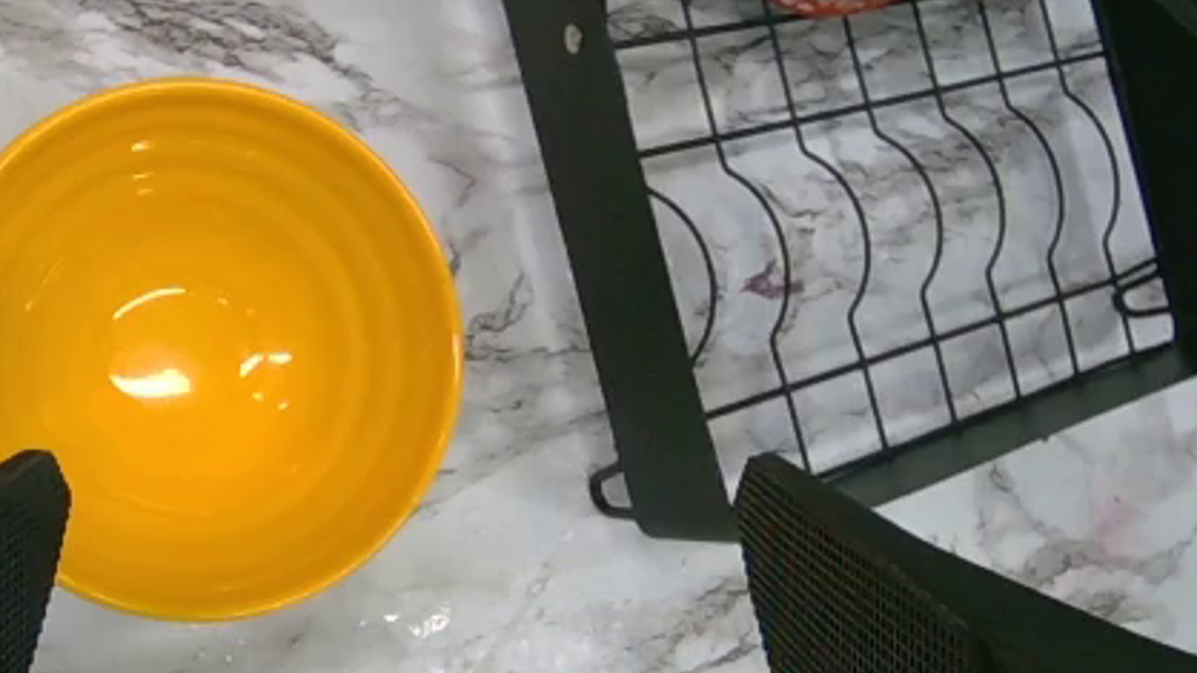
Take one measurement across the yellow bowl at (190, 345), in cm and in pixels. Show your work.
True size ≈ 12.5 cm
Opposite edges: (9, 149), (386, 546)
Apparent size = √((386 − 9)² + (546 − 149)²) = 547 px
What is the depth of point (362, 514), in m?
0.279
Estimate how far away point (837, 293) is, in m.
0.427
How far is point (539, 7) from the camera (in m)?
0.336
